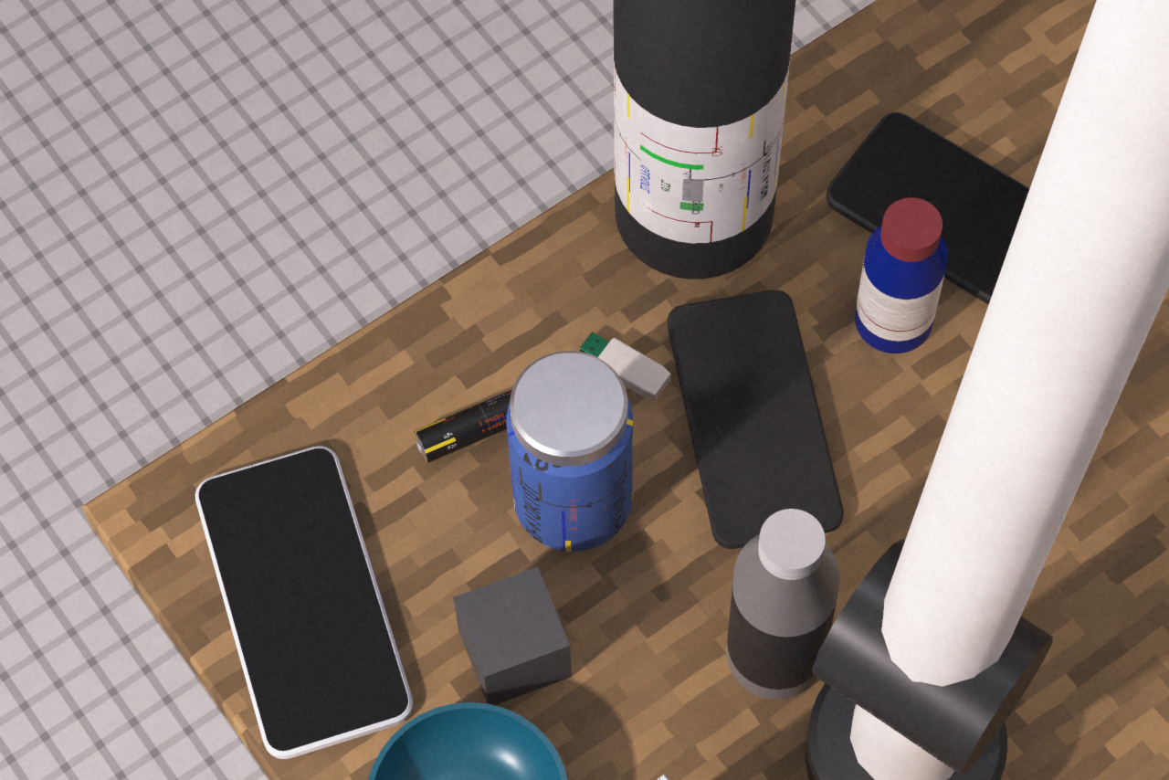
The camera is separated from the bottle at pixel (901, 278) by 4.4ft.
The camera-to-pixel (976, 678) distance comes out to 3.7ft.
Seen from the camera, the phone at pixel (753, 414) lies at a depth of 4.5ft.
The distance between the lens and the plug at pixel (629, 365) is 4.6ft.
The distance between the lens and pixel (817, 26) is 8.5ft.
